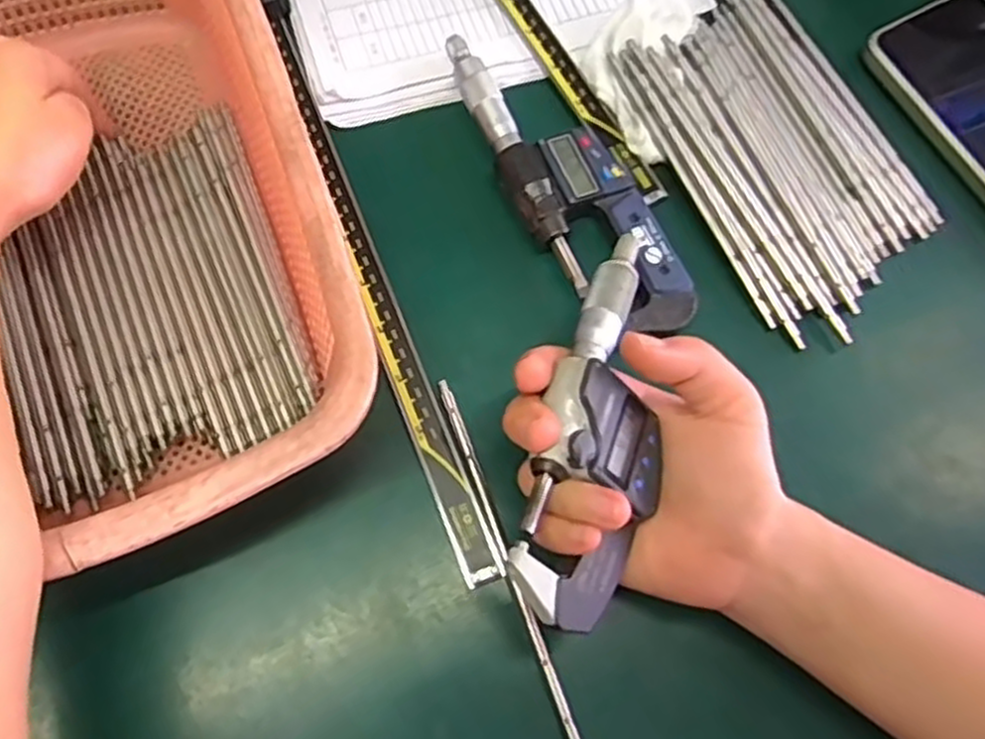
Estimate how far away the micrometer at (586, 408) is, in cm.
29.5
